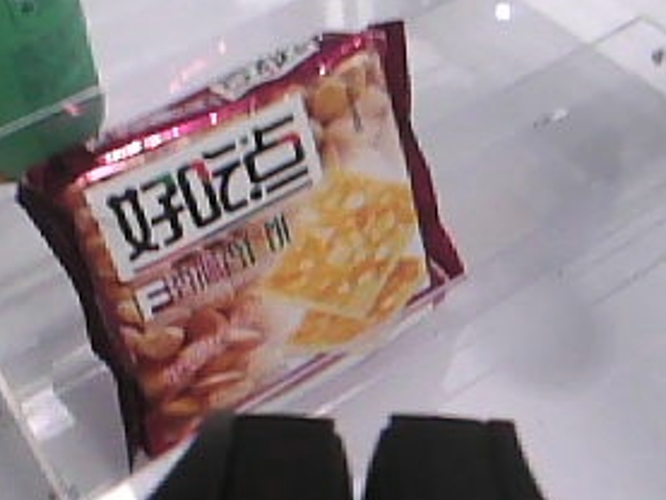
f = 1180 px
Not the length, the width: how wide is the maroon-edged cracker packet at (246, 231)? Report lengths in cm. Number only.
13.7
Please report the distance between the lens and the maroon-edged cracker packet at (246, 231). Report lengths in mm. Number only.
396
